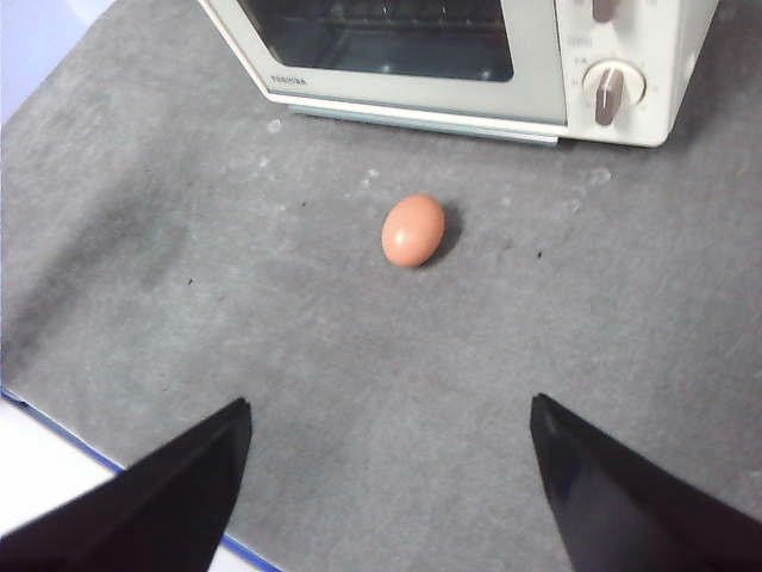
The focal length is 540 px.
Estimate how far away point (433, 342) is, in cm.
37.1
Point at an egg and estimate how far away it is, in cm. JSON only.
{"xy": [413, 225], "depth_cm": 38.5}
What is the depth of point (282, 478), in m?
0.361
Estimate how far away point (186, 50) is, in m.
0.683
